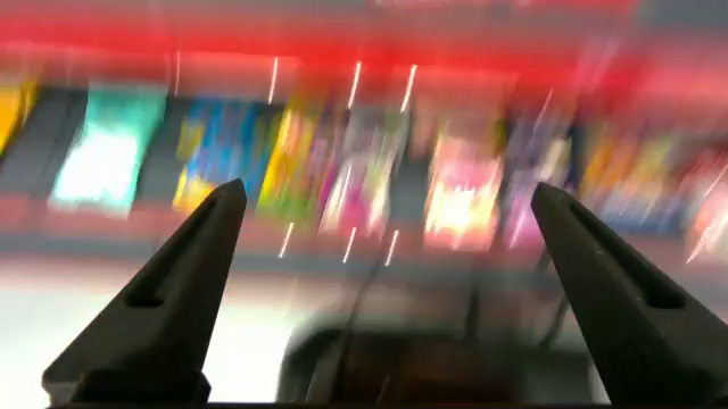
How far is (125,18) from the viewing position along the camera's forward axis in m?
0.23

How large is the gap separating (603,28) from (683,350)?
23.7 centimetres

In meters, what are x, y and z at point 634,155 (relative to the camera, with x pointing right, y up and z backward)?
(0.468, 0.102, -0.642)

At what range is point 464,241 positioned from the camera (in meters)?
0.61

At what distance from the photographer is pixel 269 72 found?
252mm

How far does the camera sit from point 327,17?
0.773 feet

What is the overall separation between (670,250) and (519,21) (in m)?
0.60

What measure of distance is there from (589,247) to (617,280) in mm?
12

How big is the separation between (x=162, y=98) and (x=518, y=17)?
0.60 m

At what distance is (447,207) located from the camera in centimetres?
61.8

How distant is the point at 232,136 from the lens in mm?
635

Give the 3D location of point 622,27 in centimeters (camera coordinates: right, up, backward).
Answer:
(16.6, 11.9, -23.7)

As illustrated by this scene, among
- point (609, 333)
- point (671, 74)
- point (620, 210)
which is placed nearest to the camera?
point (609, 333)

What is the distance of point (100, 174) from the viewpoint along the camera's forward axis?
585mm

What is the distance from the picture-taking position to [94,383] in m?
0.06

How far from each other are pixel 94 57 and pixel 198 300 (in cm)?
24.3

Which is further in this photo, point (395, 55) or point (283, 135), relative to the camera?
point (283, 135)

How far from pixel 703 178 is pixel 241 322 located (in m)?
0.94

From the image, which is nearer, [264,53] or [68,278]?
[264,53]

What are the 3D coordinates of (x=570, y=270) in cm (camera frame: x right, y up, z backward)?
(5.9, -1.6, -10.6)

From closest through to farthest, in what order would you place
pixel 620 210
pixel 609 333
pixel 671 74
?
pixel 609 333 < pixel 671 74 < pixel 620 210

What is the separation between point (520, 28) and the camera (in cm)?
23.4

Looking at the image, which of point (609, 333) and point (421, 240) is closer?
point (609, 333)
